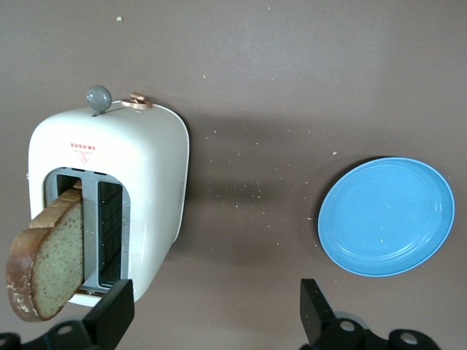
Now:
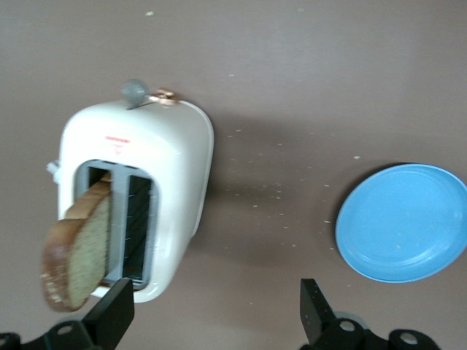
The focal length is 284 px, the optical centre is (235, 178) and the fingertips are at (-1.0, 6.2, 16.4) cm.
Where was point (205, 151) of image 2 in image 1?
[180, 154]
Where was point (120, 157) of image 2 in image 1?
[86, 164]
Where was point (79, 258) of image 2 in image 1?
[48, 267]
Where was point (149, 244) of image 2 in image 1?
[124, 249]
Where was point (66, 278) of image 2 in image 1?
[33, 288]
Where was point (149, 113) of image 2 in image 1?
[116, 119]
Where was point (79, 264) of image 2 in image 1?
[49, 272]
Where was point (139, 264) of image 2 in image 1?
[118, 269]
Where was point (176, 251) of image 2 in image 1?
[153, 256]
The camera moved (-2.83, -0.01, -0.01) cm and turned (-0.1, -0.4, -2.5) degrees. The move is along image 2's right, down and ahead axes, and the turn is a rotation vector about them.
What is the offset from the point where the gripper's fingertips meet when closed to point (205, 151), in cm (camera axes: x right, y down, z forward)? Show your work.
Match in image 1: (180, 154)
Lens distortion: small
Without the rotation = (180, 154) rotated by (0.1, 0.4, 2.5) degrees = (183, 151)
Shift in x = 183 − 205 = -22 px
Pixels from centre = 183 − 235 = -52 px
Depth = (focal length × move right − pixels from centre × move ahead) ÷ shift = (284 × (-2.83) − (-52) × (-0.01)) ÷ (-22) = (-803.72 − 0.52) ÷ (-22) = -804.24 ÷ (-22) = 36.6 cm
Right of the camera = (x − centre x) × depth ÷ focal length = (205 − 235) × 36.6 ÷ 284 = -3.9 cm
Down from the camera = (y − centre y) × depth ÷ focal length = (151 − 178) × 36.6 ÷ 284 = -3.5 cm
From the fingertips = (right, down, depth) − fingertips = (-3.9, -3.5, 36.6) − (-1.0, 6.2, 16.4) = (-2.9, -9.7, 20.2) cm
Is that point where the fingertips would close? no
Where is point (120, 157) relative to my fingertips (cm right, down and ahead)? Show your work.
Match in image 1: (86, 164)
Lens distortion: small
Without the rotation = (86, 164) rotated by (0.1, 0.4, 2.5) degrees = (89, 157)
Shift in x = 89 − 120 = -31 px
Pixels from centre = 89 − 235 = -146 px
Depth = (focal length × move right − pixels from centre × move ahead) ÷ shift = (284 × (-2.83) − (-146) × (-0.01)) ÷ (-31) = (-803.72 − 1.46) ÷ (-31) = -805.18 ÷ (-31) = 26.0 cm
Right of the camera ≈ -10.7 cm
Down from the camera ≈ -1.9 cm
From the fingertips = (right, down, depth) − fingertips = (-10.7, -1.9, 26.0) − (-1.0, 6.2, 16.4) = (-9.7, -8.1, 9.6) cm
Is that point where the fingertips would close? no
